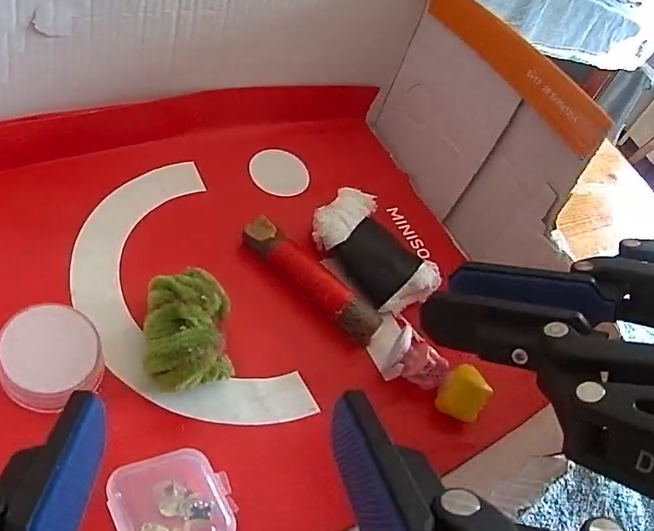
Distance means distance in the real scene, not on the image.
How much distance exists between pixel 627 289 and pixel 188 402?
6.52 inches

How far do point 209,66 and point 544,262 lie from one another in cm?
18.7

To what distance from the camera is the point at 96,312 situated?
184 millimetres

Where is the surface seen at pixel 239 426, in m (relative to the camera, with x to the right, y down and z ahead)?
(-0.030, 0.058, 0.181)

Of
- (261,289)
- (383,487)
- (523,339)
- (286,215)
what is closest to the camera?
(383,487)

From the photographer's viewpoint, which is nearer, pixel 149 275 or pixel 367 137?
pixel 149 275

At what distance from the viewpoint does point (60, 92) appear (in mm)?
196

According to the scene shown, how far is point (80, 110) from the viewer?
0.209 metres

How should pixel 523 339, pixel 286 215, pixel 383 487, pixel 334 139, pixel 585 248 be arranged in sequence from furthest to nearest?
pixel 585 248, pixel 334 139, pixel 286 215, pixel 523 339, pixel 383 487

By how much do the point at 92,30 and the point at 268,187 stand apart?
0.115 metres

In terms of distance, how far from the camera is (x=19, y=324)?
157 millimetres

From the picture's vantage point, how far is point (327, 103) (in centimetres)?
29.0

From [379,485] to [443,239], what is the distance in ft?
0.705

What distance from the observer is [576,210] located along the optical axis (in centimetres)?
39.3

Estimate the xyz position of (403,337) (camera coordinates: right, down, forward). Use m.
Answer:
(0.032, 0.029, 0.213)

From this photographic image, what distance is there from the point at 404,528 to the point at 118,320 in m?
0.146

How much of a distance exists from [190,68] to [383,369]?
16.0 centimetres

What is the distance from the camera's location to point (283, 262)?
225 millimetres

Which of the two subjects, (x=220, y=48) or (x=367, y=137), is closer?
(x=220, y=48)

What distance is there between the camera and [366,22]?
25.6 centimetres

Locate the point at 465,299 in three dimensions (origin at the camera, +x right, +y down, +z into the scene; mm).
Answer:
(45, 11, 165)

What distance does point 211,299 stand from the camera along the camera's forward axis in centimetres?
17.8

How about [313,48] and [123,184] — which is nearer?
[123,184]
